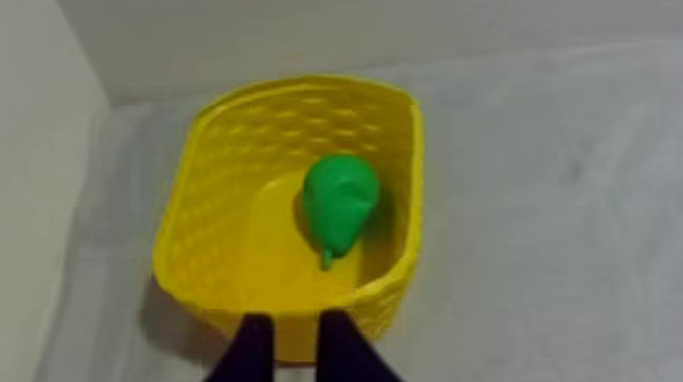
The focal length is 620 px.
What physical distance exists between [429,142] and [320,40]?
0.575 feet

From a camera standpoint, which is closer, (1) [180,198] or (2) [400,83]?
(1) [180,198]

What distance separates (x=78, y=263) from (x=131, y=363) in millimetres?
143

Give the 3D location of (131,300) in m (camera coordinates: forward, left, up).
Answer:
(0.553, 0.198, -0.103)

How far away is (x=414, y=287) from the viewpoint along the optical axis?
1.710 ft

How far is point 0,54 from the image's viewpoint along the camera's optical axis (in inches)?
20.16

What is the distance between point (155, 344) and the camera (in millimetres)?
517

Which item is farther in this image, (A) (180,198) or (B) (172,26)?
(B) (172,26)

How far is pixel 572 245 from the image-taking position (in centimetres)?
52.2

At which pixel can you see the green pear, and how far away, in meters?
(338, 201), 0.535 meters

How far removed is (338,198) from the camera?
0.536 meters

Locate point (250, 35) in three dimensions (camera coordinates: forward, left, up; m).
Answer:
(0.679, 0.101, 0.176)

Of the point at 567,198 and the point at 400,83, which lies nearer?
the point at 567,198

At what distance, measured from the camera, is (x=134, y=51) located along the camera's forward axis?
68.6 centimetres

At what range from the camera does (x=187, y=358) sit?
502mm

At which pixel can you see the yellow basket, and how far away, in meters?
[220,220], 0.545 meters

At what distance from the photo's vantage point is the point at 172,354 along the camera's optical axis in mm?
508

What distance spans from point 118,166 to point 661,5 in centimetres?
67.2

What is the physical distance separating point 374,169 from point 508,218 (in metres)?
0.135
